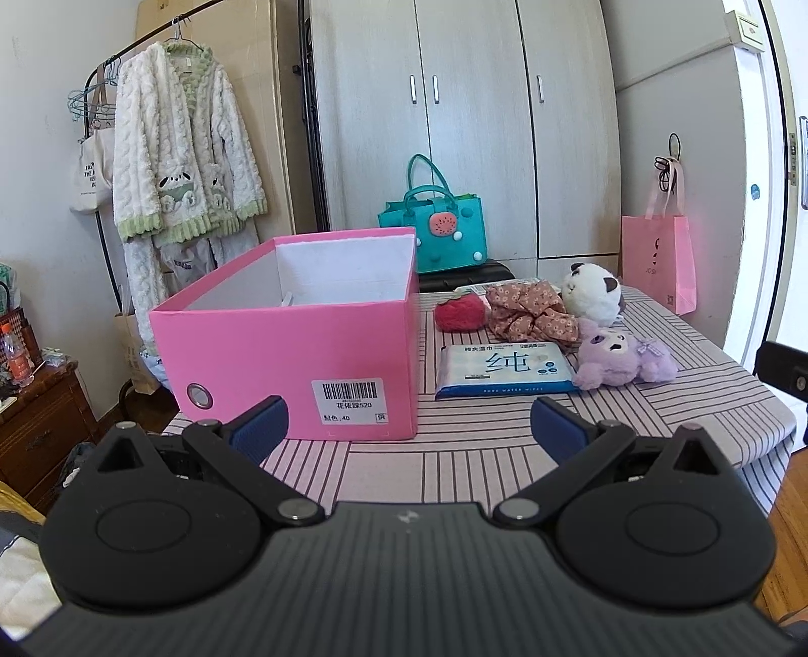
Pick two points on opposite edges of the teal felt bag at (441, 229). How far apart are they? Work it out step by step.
Physical size: about 29.4 cm
Opposite edges: (402, 199), (485, 262)
Apparent size = sqrt((485 - 402)^2 + (262 - 199)^2) = 104 px
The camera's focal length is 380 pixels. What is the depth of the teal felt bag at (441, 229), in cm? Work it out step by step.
Distance = focal length * physical size / apparent size = 380 * 29.4 / 104 = 107.4 cm
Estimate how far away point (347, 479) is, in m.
0.225
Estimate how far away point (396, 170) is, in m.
1.112
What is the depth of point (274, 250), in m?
0.482
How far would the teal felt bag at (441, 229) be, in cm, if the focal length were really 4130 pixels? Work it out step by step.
Distance = focal length * physical size / apparent size = 4130 * 29.4 / 104 = 1167.5 cm
